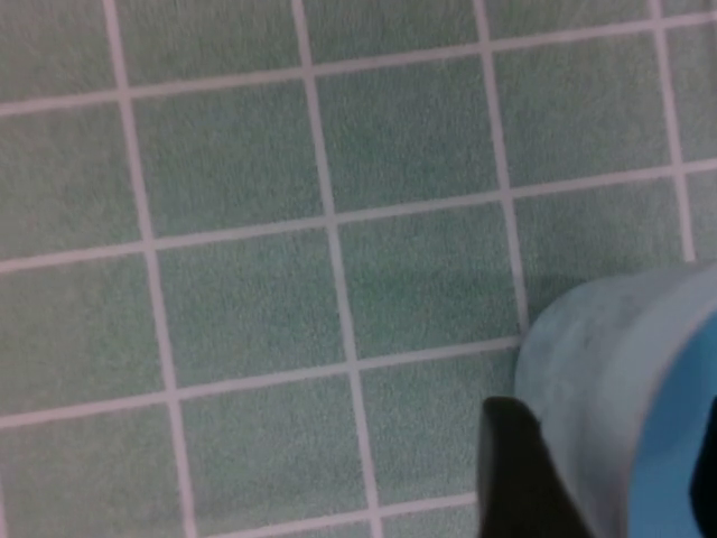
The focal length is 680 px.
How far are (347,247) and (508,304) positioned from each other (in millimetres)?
49

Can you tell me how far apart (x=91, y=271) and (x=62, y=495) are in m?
0.06

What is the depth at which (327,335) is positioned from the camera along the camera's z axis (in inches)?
7.78

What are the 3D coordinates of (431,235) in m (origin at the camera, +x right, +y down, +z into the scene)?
(0.021, -0.011, 0.197)

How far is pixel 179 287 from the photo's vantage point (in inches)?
7.57

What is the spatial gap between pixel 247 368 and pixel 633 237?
119mm

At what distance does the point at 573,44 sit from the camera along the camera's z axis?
202mm

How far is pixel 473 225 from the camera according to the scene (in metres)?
0.20

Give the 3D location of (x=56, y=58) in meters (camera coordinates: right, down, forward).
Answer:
(-0.085, -0.061, 0.193)

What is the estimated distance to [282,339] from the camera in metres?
0.20

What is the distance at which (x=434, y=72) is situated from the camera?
0.656 ft

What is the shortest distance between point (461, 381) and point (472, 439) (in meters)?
0.02

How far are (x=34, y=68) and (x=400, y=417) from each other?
5.65 inches

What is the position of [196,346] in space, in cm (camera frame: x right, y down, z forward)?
(-4.6, 2.0, 19.4)

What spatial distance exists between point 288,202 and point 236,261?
23 mm

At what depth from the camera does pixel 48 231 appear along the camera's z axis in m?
0.19

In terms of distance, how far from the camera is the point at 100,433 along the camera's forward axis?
0.19 metres

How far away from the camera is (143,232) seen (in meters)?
0.19
